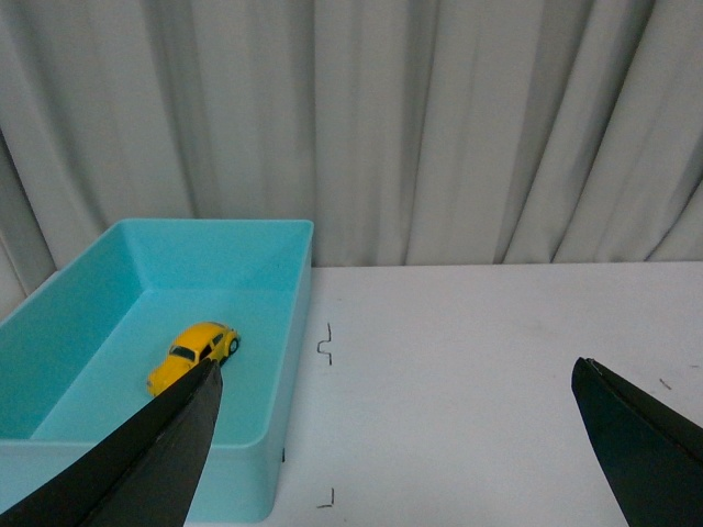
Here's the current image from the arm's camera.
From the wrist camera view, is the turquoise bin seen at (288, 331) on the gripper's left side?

yes

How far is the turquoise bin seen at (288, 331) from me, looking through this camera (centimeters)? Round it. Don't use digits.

thirty-five centimetres

